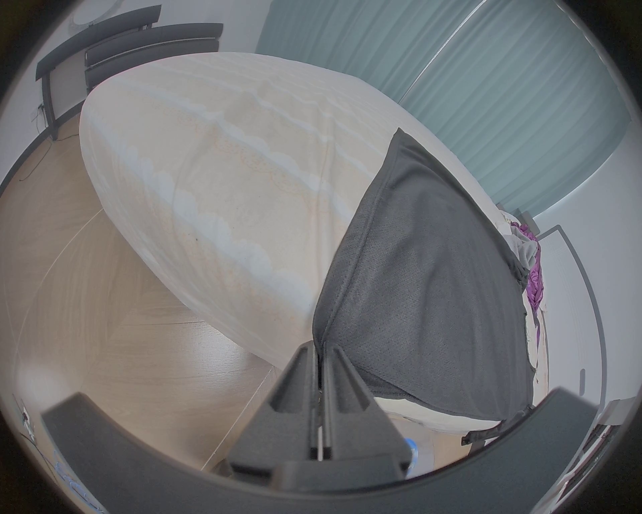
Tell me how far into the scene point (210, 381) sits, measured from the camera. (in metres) Approximately 0.334 metres
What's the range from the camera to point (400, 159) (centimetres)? Approximately 22.7 centimetres
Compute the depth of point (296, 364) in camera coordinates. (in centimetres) Approximately 7.1 centimetres
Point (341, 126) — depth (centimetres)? Approximately 20.6 centimetres
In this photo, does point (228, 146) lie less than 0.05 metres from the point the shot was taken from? No
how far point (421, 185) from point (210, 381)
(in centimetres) Approximately 60.6 centimetres
